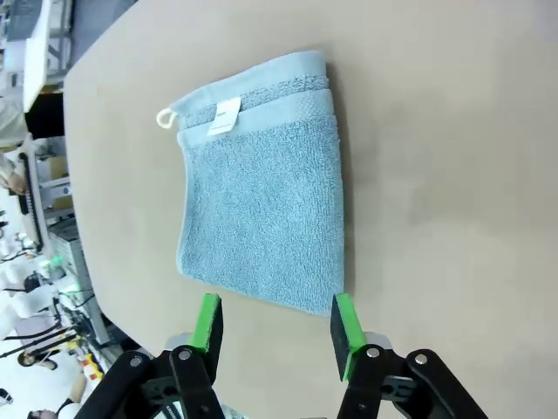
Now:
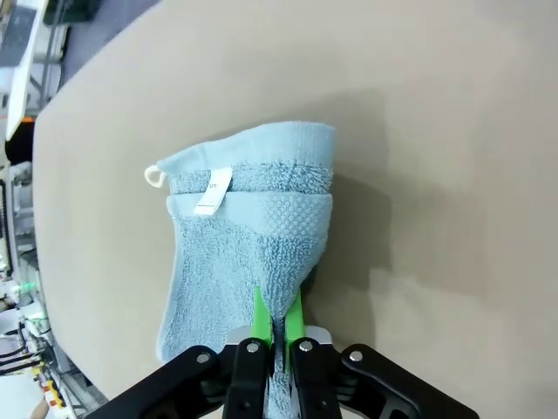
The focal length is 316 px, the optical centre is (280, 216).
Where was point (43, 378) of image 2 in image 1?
[80, 352]
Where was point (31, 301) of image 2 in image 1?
[64, 274]
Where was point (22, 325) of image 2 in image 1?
[56, 300]
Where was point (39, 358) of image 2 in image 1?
[75, 331]
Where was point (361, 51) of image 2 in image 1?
out of view
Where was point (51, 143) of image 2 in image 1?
[90, 95]
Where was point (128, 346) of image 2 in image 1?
hidden
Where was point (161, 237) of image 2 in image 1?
[286, 170]
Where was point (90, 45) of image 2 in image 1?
[99, 12]
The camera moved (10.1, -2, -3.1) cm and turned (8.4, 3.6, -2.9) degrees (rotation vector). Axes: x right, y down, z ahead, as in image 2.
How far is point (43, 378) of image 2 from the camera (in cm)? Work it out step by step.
Same point in image 1: (80, 352)
Lens distortion: too large to triangulate
Depth ~ 152.7 cm
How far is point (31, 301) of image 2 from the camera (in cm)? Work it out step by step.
Same point in image 1: (64, 274)
Lens distortion: too large to triangulate
Depth ~ 147.0 cm
